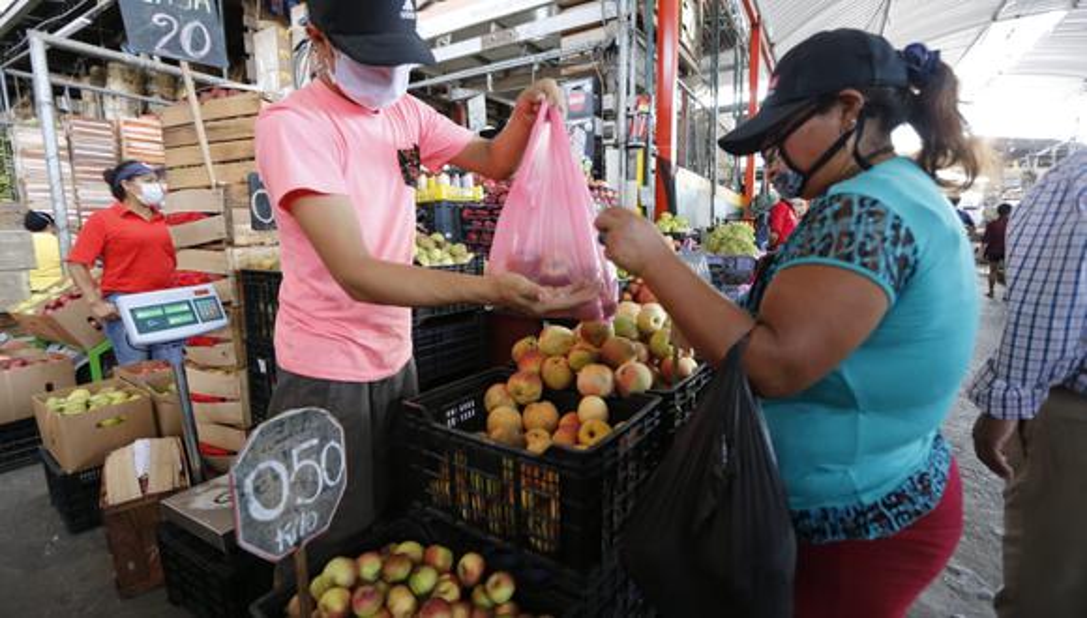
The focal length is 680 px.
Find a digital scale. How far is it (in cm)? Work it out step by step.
Location: (175, 328)
Edges: (165, 291), (201, 482)
Apparent span = sqrt((201 - 165)**2 + (482 - 291)**2) = 194 px
True span ~ 55.6 cm
Distance from the camera = focal length * true span / apparent span = 680 * 55.6 / 194 = 194.9 cm
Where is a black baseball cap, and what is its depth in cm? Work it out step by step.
Location: (818, 81)
Edges: (718, 141), (887, 42)
Apparent span = sqrt((887 - 718)**2 + (141 - 42)**2) = 196 px
True span ~ 28.9 cm
Distance from the camera = focal length * true span / apparent span = 680 * 28.9 / 196 = 100.3 cm
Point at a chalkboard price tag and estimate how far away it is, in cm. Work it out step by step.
Location: (287, 482)
Edges: (257, 555), (319, 409)
Apparent span = sqrt((319 - 257)**2 + (555 - 409)**2) = 159 px
True span ~ 23.1 cm
Distance from the camera = focal length * true span / apparent span = 680 * 23.1 / 159 = 98.8 cm
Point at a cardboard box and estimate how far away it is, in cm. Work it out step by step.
Location: (92, 427)
Edges: (42, 439), (152, 412)
Apparent span = sqrt((152 - 42)**2 + (439 - 412)**2) = 113 px
True span ~ 41.4 cm
Distance from the camera = focal length * true span / apparent span = 680 * 41.4 / 113 = 249.1 cm
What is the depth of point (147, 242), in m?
3.299
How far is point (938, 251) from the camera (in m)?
0.937
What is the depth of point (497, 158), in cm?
164.6
